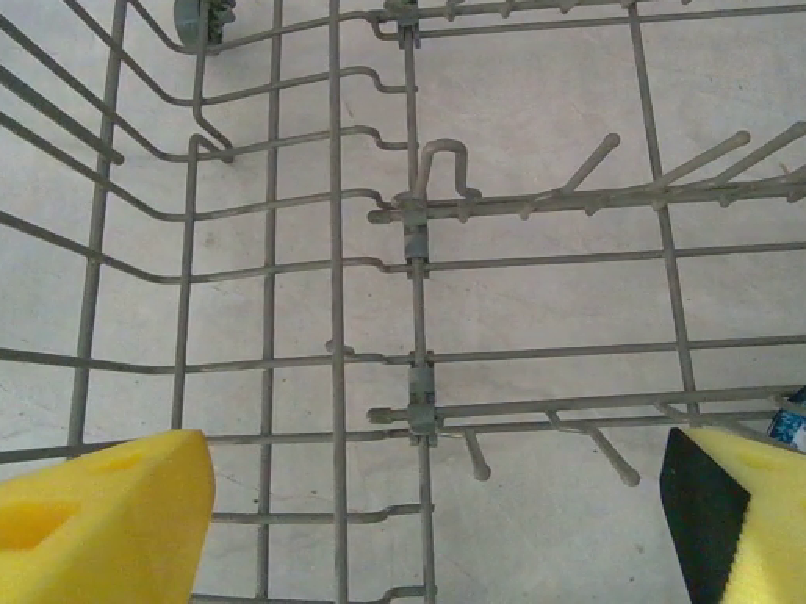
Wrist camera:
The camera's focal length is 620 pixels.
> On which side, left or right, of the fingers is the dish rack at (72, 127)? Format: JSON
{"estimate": "left"}
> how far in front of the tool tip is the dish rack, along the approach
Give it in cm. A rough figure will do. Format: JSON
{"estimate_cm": 14}
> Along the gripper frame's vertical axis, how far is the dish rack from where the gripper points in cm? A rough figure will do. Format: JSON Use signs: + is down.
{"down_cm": -1}
